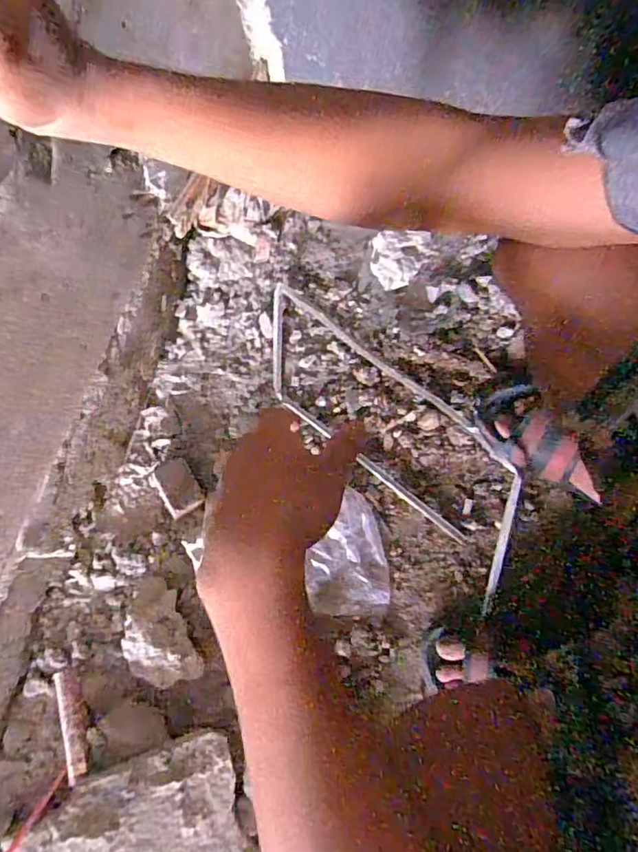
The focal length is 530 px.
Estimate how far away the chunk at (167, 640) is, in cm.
63.2
